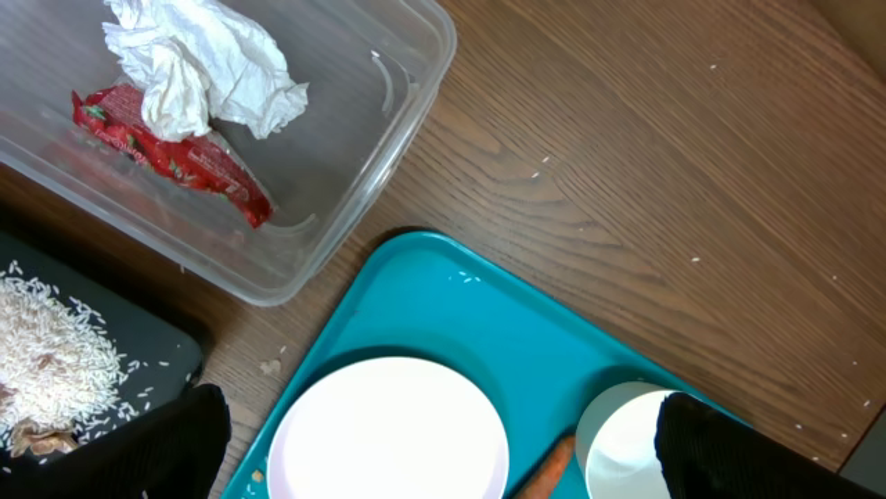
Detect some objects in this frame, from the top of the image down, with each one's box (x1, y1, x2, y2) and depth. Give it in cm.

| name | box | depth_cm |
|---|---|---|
| clear plastic container | [0, 0, 455, 306] | 32.6 |
| crumpled white tissue | [102, 0, 307, 141] | 27.1 |
| red plastic wrapper | [72, 85, 273, 227] | 28.8 |
| teal tray | [222, 231, 705, 499] | 35.5 |
| black tray | [0, 231, 204, 475] | 33.2 |
| white rice pile | [0, 261, 125, 450] | 31.7 |
| white plate | [267, 358, 509, 499] | 35.9 |
| white cup | [576, 381, 674, 499] | 34.7 |

